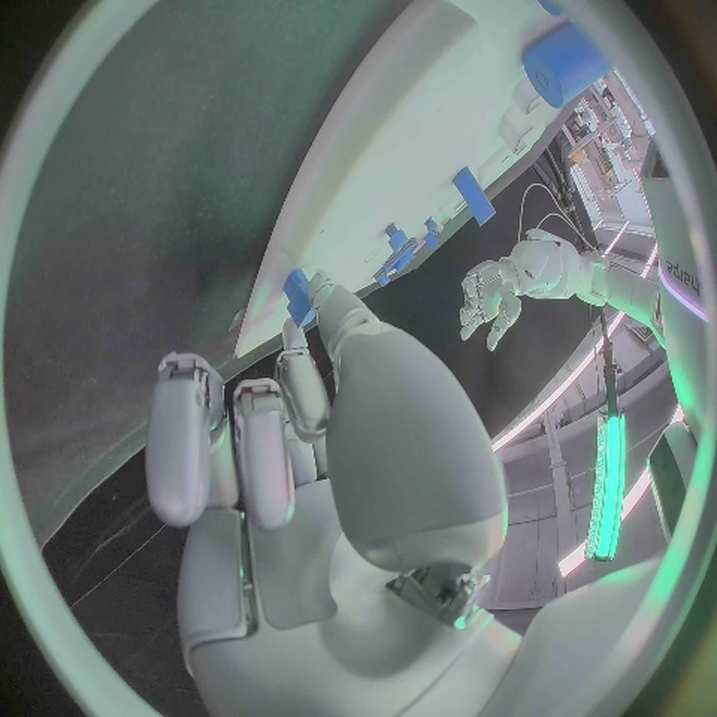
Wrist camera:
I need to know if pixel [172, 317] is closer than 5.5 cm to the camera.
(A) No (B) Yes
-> (A)
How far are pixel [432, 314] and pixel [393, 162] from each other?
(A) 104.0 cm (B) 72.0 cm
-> (A)
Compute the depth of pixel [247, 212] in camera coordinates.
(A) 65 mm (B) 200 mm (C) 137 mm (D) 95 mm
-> (A)
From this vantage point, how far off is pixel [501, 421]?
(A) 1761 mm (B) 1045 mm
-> (B)
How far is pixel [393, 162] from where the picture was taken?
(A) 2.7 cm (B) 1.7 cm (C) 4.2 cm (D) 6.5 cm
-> (D)
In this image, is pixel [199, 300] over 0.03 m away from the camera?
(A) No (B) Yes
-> (B)
